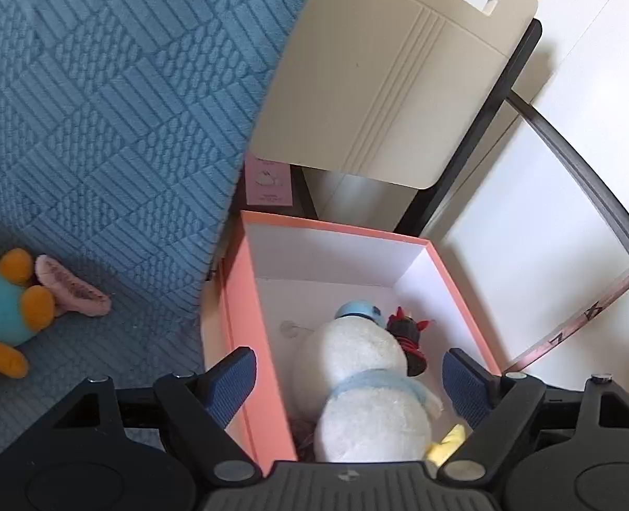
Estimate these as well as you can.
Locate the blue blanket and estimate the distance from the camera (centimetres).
(89, 92), 28.3cm
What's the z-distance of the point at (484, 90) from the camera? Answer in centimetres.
48.4cm
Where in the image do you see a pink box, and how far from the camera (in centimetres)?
(236, 331), 42.6cm
